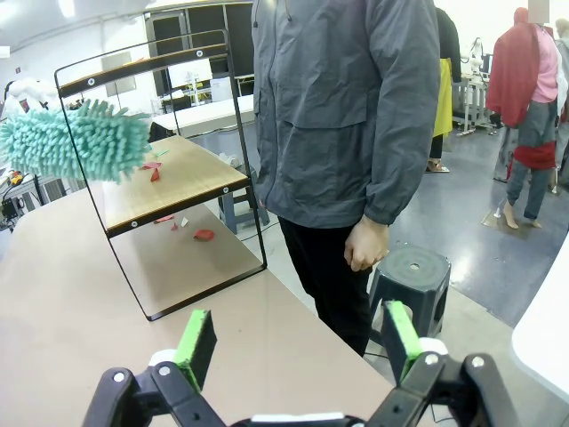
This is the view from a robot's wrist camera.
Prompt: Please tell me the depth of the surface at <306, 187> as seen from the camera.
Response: approximately 62.3 cm

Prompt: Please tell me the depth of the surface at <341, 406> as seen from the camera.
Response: approximately 29.5 cm

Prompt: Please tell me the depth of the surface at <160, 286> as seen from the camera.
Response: approximately 53.2 cm

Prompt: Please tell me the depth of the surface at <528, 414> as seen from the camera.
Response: approximately 76.8 cm

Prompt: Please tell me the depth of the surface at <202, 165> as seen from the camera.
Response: approximately 53.4 cm

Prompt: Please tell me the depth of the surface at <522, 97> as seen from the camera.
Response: approximately 135.9 cm

